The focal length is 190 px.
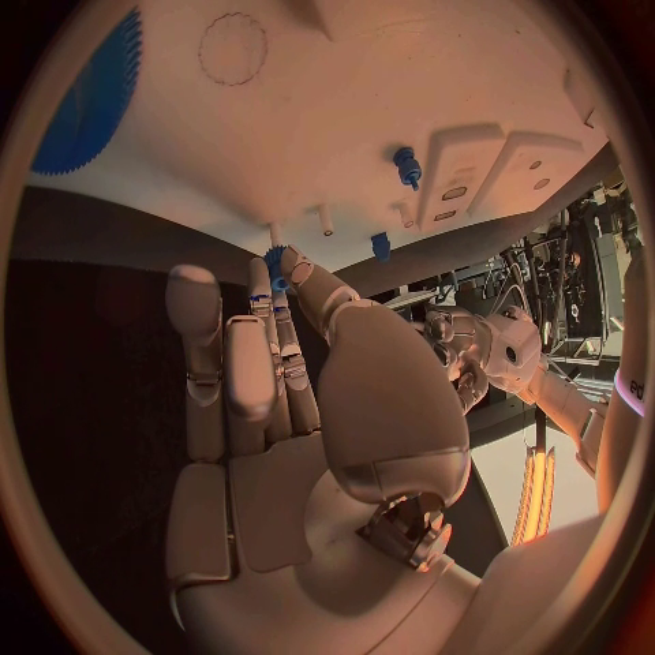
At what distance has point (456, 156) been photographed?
0.264 feet

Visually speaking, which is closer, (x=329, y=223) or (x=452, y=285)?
(x=329, y=223)

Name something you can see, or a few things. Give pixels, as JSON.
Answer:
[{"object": "toothed blue gear", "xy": [88, 96]}]

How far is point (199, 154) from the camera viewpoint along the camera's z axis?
61 mm

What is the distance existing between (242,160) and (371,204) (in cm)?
10.6

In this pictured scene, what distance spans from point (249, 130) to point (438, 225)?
0.210 m

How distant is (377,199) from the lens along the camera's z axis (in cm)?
13.5

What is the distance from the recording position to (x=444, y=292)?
133.1cm

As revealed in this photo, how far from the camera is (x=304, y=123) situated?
0.065m

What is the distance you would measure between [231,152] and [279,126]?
2.5 centimetres

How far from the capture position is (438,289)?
1406mm

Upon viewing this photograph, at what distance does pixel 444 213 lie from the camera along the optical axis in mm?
151

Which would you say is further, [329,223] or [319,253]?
[319,253]

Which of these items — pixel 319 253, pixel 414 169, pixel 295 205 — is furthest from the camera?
pixel 319 253

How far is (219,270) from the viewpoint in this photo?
0.188m

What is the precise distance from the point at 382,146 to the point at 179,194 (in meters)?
0.119

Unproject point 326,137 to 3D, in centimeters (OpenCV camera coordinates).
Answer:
(0.2, -7.8, 7.5)

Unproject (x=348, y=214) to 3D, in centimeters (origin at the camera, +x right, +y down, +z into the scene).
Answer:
(2.3, -8.0, 15.0)
